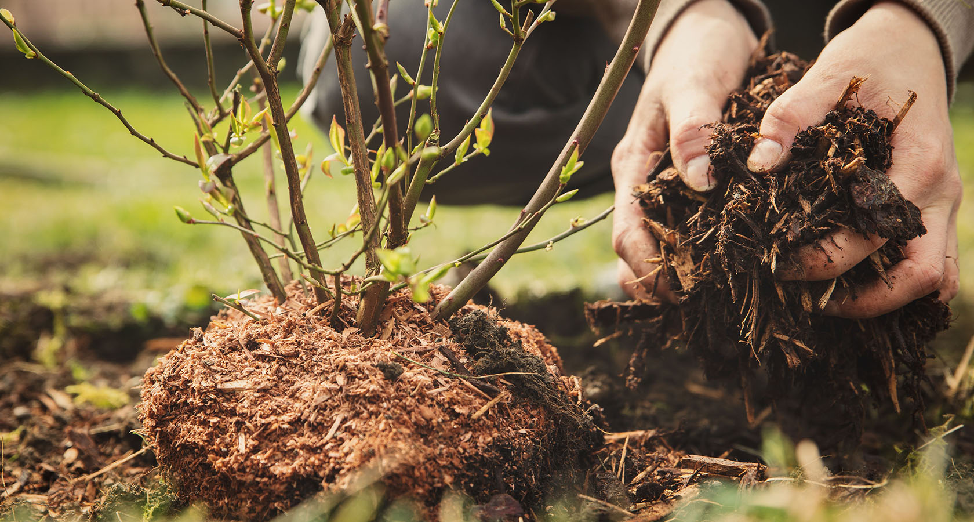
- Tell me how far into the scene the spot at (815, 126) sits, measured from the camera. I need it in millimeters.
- roughly 334 mm
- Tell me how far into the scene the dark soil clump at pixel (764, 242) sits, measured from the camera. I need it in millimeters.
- roughly 329 mm
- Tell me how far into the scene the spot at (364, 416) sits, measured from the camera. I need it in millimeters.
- roughly 295 mm
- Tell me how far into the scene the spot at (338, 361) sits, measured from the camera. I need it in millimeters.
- roughly 311 mm
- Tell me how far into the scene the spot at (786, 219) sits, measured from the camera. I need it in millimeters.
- roughly 326 mm
